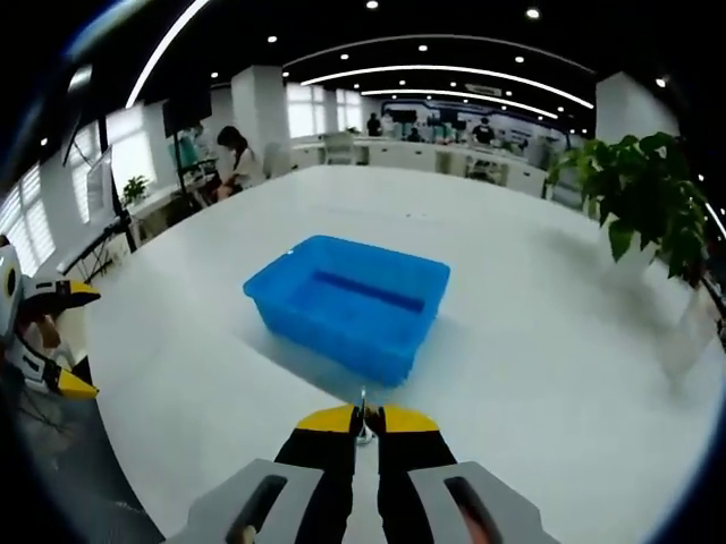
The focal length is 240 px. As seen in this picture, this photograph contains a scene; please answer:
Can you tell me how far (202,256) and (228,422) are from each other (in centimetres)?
33.9

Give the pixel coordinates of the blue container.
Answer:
[346,299]

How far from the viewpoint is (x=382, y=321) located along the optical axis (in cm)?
23.9

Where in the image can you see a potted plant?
[641,198]

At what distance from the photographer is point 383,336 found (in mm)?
224

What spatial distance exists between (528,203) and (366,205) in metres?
0.55

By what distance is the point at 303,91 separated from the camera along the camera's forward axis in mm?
3915

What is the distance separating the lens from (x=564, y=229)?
46.7 cm

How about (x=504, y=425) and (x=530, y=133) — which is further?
(x=530, y=133)

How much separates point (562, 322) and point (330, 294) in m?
0.29

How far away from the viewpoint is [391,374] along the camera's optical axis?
171 mm

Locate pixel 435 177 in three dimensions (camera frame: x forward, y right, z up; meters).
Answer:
(0.803, 0.259, 0.424)

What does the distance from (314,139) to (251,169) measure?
3.90m

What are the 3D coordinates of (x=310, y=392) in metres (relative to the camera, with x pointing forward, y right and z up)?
(0.179, -0.045, -0.083)

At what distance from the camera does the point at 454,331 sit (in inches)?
8.96

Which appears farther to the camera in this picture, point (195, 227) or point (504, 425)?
point (195, 227)

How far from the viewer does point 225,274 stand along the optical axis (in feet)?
1.05

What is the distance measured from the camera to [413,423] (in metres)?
0.08

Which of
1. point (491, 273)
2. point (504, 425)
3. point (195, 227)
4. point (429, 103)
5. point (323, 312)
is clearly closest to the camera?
point (504, 425)
